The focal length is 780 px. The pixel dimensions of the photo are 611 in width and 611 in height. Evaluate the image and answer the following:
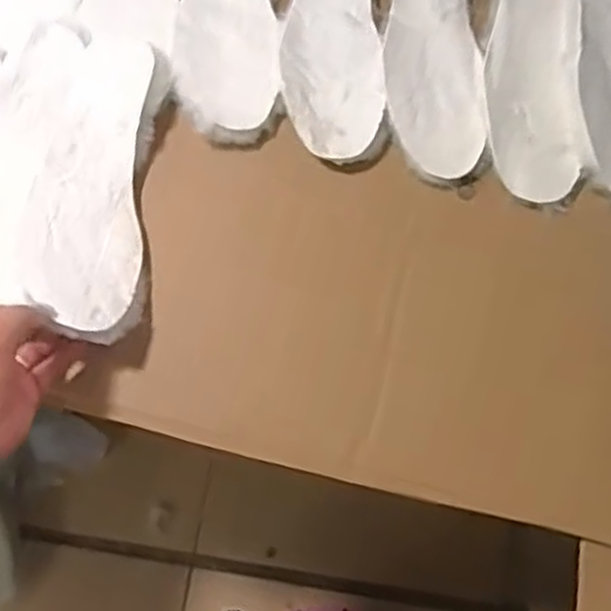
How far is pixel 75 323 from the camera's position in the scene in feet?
1.816

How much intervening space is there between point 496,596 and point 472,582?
0.132 feet

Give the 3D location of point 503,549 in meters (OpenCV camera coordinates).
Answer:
(0.305, 0.374, 1.234)

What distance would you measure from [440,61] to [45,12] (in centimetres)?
34.8

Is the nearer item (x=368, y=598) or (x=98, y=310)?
(x=98, y=310)

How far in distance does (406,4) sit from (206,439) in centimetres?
41.3

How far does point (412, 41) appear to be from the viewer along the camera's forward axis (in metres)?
0.662

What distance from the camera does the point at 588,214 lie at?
63.9 cm

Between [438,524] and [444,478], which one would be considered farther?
[438,524]

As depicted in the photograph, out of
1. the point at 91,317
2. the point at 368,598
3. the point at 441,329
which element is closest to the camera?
the point at 91,317

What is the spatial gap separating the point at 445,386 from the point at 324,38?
31.3cm

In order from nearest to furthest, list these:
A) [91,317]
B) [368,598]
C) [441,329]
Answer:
[91,317]
[441,329]
[368,598]

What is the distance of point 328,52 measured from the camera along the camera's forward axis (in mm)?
665

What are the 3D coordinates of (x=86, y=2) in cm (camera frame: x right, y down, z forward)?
(-19.6, -27.0, 68.3)

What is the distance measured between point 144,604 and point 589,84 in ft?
3.280

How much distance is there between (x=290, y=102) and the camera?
0.646m

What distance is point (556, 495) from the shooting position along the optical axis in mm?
583

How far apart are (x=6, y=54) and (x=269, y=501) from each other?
0.839m

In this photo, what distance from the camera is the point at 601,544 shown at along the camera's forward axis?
570 mm

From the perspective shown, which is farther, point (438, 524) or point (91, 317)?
point (438, 524)

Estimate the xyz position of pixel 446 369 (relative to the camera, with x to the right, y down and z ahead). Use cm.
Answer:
(10.9, 4.9, 61.1)

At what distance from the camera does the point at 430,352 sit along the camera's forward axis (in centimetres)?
61.4

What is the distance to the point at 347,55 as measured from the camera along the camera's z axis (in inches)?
26.15
